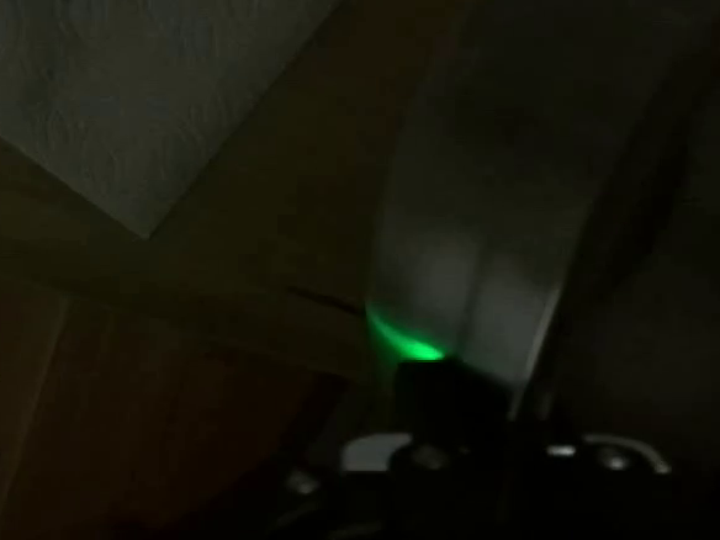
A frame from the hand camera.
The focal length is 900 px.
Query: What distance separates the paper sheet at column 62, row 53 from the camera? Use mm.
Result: Close to 425 mm.
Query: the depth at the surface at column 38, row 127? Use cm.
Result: That's 43.3 cm.
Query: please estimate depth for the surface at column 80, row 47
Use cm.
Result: The surface at column 80, row 47 sits about 42.6 cm away.
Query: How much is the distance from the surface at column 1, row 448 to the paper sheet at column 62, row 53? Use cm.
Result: Just about 119.6 cm.
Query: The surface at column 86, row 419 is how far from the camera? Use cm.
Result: Maybe 148.1 cm.
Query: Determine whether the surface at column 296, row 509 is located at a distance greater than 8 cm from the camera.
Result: Yes
